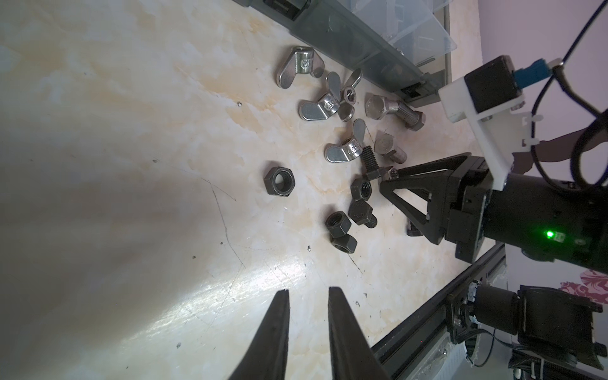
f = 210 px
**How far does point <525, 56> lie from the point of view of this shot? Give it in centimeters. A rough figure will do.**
55 centimeters

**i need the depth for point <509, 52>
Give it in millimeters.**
570 millimeters

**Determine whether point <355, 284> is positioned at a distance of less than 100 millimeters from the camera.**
No

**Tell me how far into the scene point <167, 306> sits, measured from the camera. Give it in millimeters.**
122 millimeters

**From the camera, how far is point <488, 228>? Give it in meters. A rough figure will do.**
0.18 meters

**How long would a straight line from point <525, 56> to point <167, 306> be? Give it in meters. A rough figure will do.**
0.87 meters

